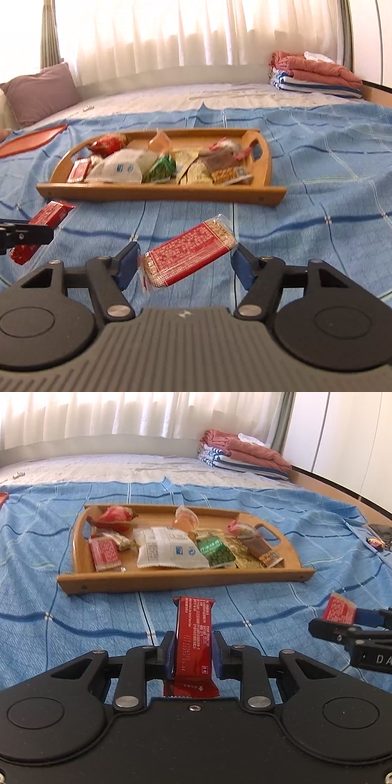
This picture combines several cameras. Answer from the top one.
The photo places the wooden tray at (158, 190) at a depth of 277 mm.
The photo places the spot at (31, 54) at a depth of 1105 mm.
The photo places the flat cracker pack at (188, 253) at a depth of 129 mm.
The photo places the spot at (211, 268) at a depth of 196 mm.
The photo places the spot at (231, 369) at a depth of 37 mm.
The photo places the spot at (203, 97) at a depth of 991 mm.
